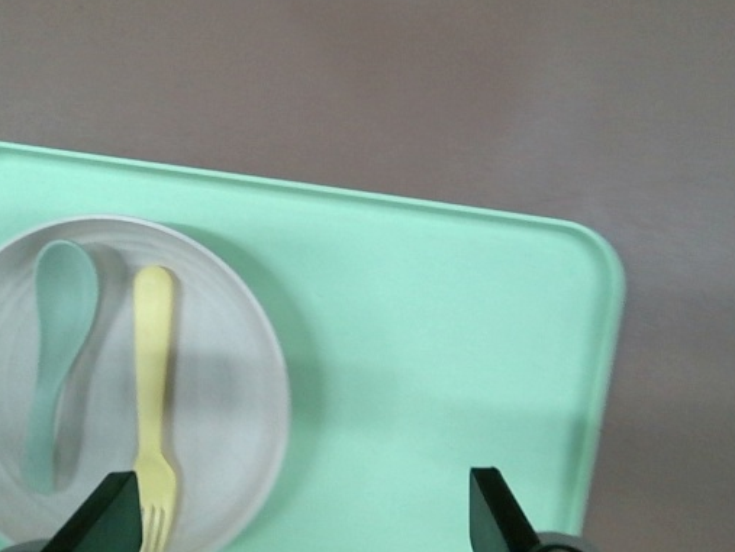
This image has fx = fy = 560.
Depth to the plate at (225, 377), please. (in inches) 12.2 in
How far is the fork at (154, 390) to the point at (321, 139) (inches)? 6.6 in
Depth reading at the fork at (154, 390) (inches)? 12.1 in
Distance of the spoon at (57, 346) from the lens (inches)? 11.7 in
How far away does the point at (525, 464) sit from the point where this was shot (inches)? 12.2 in
